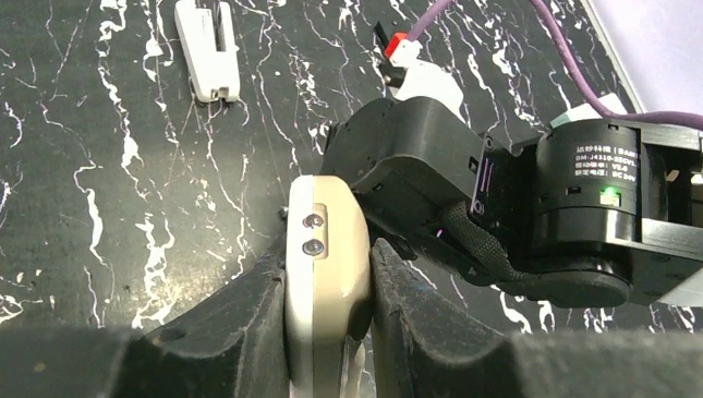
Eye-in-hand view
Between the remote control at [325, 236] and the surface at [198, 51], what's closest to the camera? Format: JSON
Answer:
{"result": "remote control at [325, 236]"}
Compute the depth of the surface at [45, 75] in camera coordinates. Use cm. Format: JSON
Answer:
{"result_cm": 39.1}
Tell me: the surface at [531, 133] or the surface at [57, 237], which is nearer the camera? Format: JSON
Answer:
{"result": "surface at [57, 237]"}
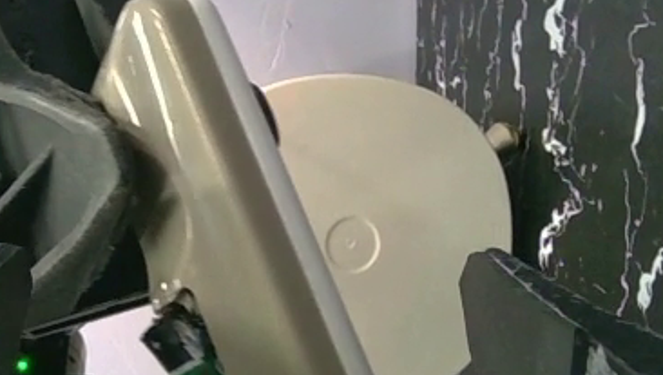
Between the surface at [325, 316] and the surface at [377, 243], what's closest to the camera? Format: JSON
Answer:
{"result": "surface at [325, 316]"}
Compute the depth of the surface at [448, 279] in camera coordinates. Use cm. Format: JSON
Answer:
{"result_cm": 54.5}
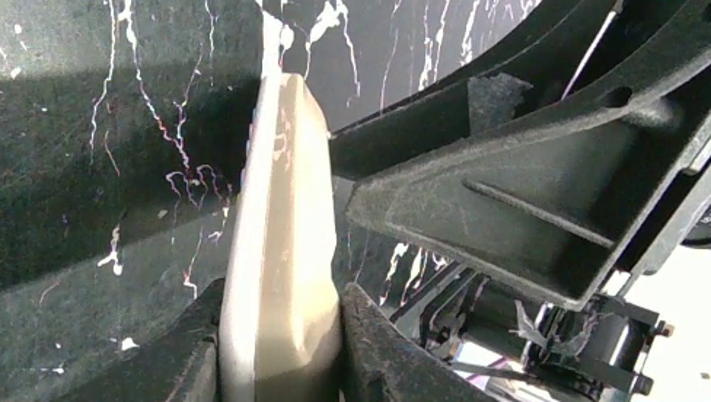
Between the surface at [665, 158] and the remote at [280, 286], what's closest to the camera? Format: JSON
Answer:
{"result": "remote at [280, 286]"}
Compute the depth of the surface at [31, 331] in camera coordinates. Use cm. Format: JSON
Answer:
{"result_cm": 15.5}
